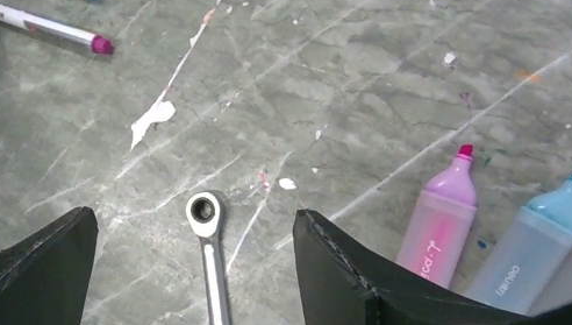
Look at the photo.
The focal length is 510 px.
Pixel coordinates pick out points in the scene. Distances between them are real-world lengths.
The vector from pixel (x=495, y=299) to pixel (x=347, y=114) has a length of 10.2 centimetres.
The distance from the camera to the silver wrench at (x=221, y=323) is 25.5 centimetres.
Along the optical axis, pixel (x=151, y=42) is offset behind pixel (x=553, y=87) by 4.0 centimetres.
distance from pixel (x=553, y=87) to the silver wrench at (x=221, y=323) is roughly 18.7 centimetres
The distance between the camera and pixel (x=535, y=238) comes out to 22.0 centimetres.
